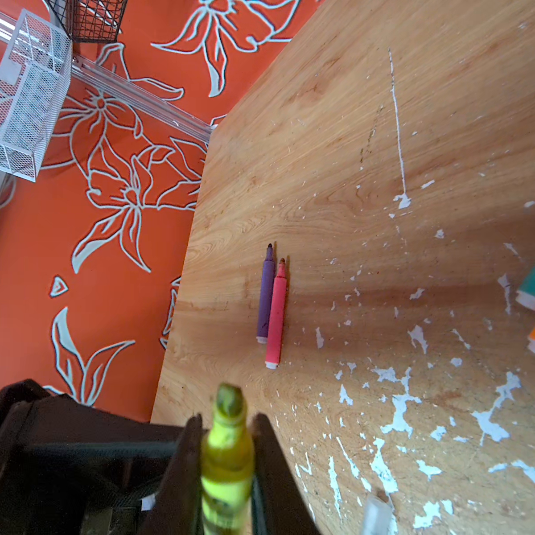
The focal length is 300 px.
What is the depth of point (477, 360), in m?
0.18
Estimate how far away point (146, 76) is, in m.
0.73
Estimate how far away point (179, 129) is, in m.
0.84
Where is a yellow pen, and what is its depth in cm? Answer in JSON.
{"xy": [227, 462], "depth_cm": 7.2}
